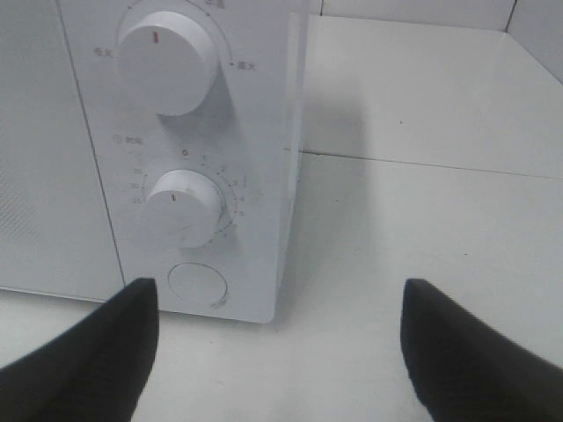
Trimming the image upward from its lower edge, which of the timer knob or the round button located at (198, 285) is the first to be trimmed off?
the round button
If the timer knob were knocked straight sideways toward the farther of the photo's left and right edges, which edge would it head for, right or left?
right
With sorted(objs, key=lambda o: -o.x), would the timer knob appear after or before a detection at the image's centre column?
after
